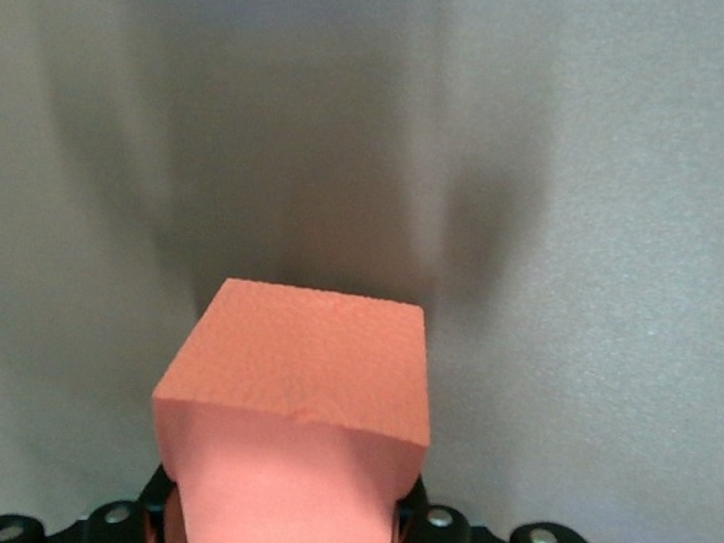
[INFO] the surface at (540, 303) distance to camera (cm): 16
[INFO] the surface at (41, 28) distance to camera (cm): 16
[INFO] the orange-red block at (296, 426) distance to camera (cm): 12
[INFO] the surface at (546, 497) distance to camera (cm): 19
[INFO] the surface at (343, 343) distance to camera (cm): 14
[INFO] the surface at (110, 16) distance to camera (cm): 16
